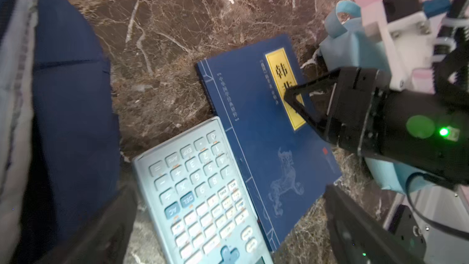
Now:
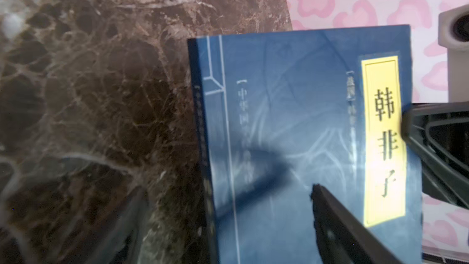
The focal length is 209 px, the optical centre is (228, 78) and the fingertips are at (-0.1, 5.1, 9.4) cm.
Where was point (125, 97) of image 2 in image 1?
[183, 17]
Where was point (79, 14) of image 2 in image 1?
out of view
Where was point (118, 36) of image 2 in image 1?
out of view
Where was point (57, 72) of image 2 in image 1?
[156, 2]
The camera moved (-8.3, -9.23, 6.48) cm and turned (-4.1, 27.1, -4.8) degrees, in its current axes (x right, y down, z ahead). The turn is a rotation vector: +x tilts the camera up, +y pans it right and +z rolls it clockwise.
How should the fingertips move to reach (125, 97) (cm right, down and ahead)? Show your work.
Match in image 1: (183, 17)
Lens distortion: small
Without the rotation = (183, 17) rotated by (4.1, -27.1, 4.8) degrees = (62, -28)
Shift in y = -28 - 97 = -125 px
Pixels from centre = -28 - 78 = -106 px
Depth = (focal length * move down - pixels from centre * move ahead) / shift = (209 * (-9.23) - (-106) * 6.48) / (-125) = (-1929.07 - (-686.88)) / (-125) = -1242.19 / (-125) = 9.9 cm
Right of the camera = (x - centre x) * depth / focal length = (125 - 228) * 9.9 / 209 = -4.9 cm
Down from the camera = (y - centre y) * depth / focal length = (97 - 78) * 9.9 / 209 = 0.9 cm
Offset = (right, down, depth) - fingertips = (-4.9, 0.9, 9.9) - (-0.1, 5.1, 9.4) = (-4.8, -4.2, 0.5) cm
Between the fingers? no
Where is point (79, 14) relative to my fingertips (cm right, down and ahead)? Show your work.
Match in image 1: out of view, so can't triangulate
Depth ~ 9.5 cm
Right of the camera ~ -6.8 cm
Down from the camera ~ -2.7 cm
Offset = (right, down, depth) - fingertips = (-6.8, -2.7, 9.5) - (-0.1, 5.1, 9.4) = (-6.7, -7.8, 0.1) cm
Between the fingers? no
